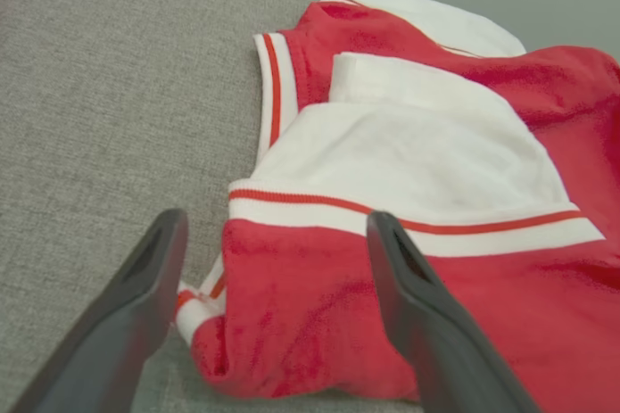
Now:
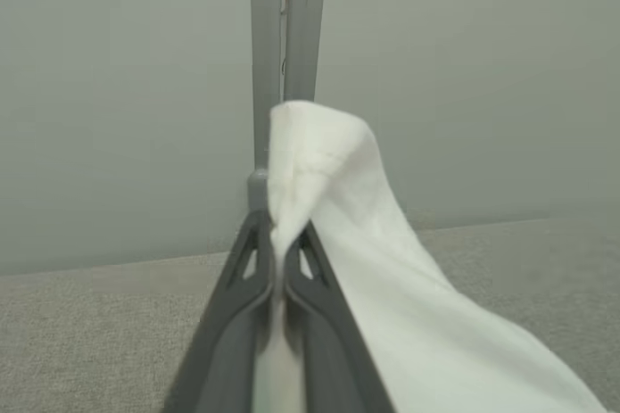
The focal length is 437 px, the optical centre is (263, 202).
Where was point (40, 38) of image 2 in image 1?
out of view
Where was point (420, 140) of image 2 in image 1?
out of view
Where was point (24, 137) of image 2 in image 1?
out of view
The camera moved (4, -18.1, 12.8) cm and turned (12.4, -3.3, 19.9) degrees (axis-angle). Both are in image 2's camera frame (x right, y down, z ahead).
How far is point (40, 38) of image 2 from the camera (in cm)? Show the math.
Match in image 1: out of view, so can't triangulate
Depth ≈ 42.1 cm
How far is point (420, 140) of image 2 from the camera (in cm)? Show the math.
Match in image 1: out of view, so can't triangulate
Depth ≈ 55.6 cm
